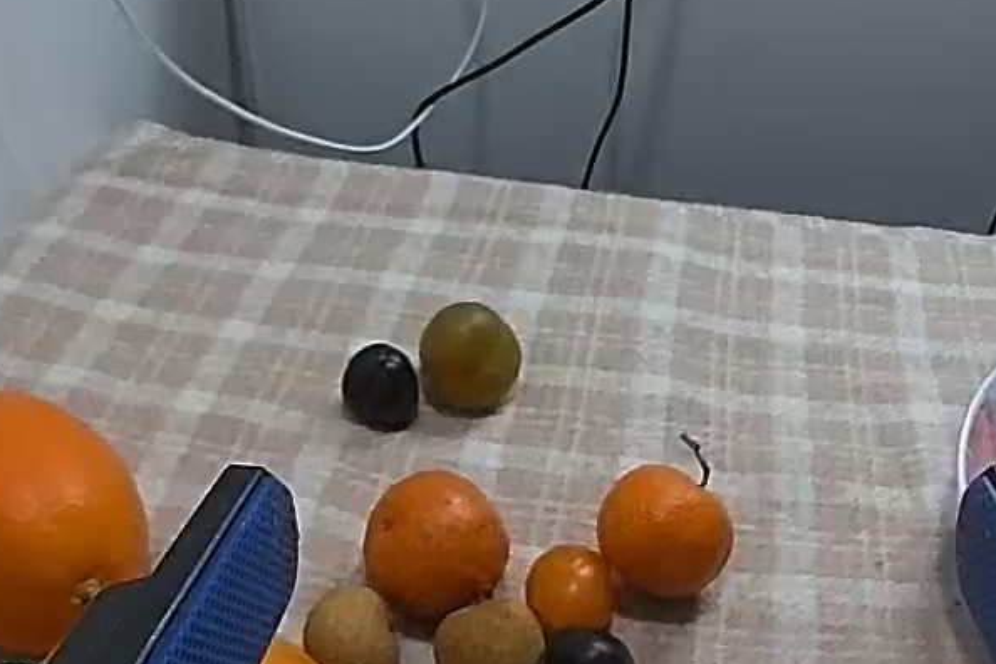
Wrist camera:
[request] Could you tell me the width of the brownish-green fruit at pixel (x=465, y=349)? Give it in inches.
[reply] 1.3 inches, roughly.
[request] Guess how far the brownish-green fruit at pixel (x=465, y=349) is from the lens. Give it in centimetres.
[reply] Depth: 32.7 centimetres.
